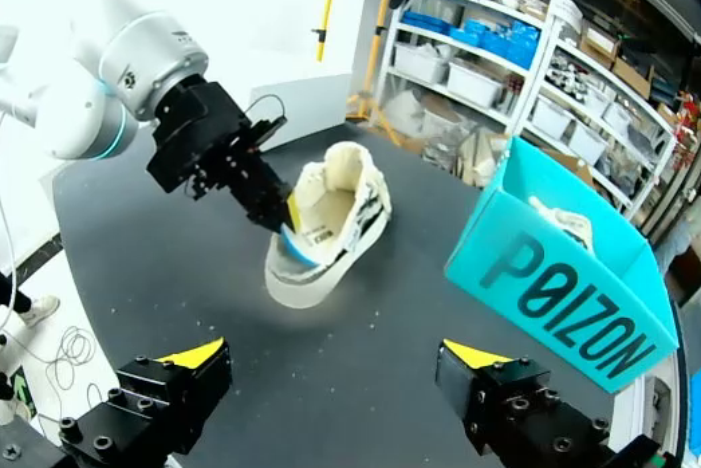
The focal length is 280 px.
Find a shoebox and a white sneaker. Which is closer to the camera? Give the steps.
Shoebox: pixel (554, 294), depth ~ 27.2 cm
White sneaker: pixel (342, 200), depth ~ 34.3 cm
Depths: 27.2 < 34.3
Closer to the camera: shoebox
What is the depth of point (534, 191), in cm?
45.8
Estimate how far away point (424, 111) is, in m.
2.170
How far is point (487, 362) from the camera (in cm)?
8.5
